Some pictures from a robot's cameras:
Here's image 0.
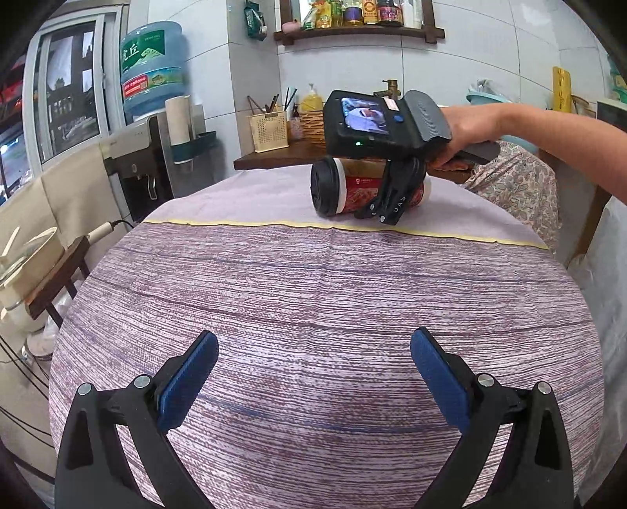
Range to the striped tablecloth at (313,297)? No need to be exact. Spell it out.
two hundred twenty-six millimetres

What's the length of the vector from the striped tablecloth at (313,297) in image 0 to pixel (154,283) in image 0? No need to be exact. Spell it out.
one hundred ninety-eight millimetres

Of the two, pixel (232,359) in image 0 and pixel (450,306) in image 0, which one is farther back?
pixel (450,306) in image 0

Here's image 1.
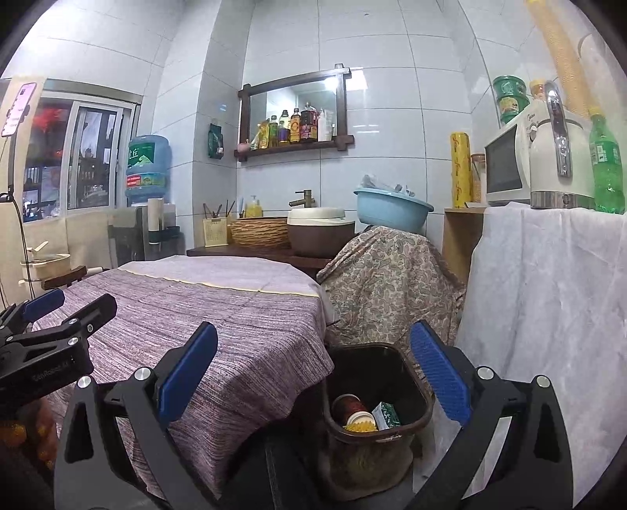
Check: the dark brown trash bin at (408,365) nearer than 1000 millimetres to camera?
yes

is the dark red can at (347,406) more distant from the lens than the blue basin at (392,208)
no

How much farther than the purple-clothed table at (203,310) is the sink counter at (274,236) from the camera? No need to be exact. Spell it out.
six hundred fourteen millimetres

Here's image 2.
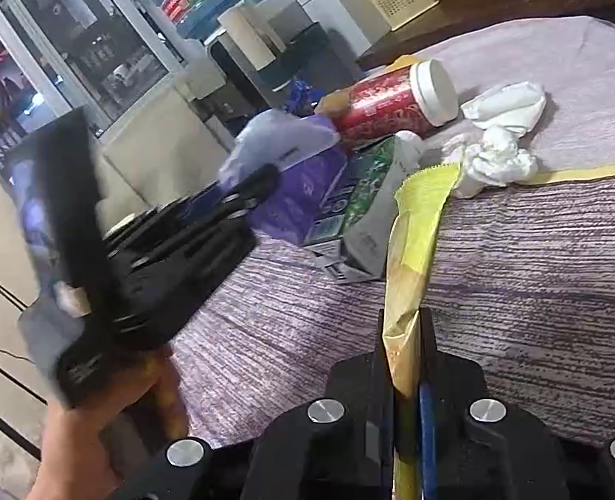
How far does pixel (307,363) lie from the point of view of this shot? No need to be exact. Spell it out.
three hundred two millimetres

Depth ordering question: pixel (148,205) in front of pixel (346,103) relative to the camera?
no

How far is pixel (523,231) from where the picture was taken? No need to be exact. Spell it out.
two hundred forty-two millimetres

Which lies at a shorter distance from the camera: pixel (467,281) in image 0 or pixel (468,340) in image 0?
pixel (468,340) in image 0

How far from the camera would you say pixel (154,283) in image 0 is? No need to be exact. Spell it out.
two hundred forty-nine millimetres

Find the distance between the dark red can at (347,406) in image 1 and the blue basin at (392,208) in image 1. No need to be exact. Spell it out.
six hundred eighty millimetres

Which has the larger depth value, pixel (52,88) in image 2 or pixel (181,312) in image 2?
pixel (52,88) in image 2

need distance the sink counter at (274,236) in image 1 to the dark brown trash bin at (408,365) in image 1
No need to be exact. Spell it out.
seven hundred fifty-seven millimetres

